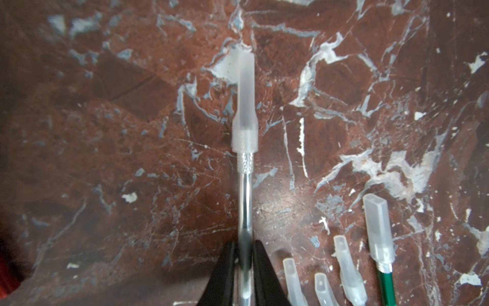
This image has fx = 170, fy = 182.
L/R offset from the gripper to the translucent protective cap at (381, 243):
3.3 inches right.
